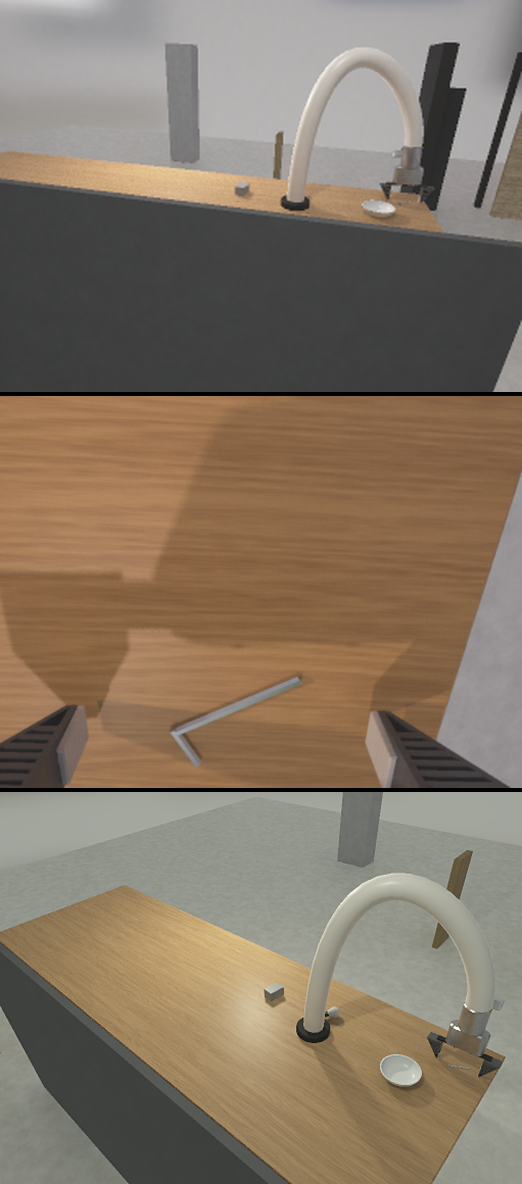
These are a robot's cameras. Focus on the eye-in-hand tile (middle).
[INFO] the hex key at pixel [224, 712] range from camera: 0.15 metres
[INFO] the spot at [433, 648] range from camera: 0.15 metres
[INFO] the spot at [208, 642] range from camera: 0.14 metres
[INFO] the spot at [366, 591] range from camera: 0.14 metres
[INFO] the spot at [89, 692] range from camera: 0.15 metres
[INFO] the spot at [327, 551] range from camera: 0.13 metres
